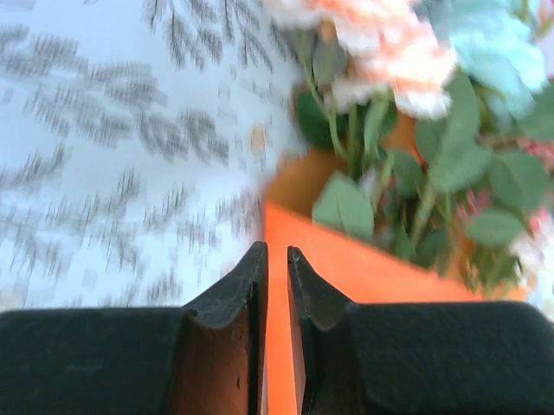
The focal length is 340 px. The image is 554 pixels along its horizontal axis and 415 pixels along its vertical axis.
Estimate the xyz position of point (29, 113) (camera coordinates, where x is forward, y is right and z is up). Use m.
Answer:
(0.125, -0.091, 0.035)

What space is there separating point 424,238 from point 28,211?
0.231 m

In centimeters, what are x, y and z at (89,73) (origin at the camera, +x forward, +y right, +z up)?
(13.4, -7.4, 5.4)

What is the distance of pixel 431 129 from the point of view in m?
0.194

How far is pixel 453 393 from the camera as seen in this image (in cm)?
2.8

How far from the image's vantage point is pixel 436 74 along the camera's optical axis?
6.69 inches

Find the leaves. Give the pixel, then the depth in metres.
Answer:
[346,203], 0.183 metres

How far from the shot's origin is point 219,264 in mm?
182

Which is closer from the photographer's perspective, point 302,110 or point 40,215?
point 40,215

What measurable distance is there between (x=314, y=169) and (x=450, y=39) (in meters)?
0.101

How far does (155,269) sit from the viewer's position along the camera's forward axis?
0.162 meters

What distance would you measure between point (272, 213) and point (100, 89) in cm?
9.8

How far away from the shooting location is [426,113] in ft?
0.575

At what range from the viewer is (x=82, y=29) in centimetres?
13.1

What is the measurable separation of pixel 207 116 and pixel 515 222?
231mm

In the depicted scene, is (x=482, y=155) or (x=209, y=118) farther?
(x=482, y=155)

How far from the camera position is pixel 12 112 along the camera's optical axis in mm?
122

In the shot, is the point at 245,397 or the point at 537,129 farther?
the point at 537,129
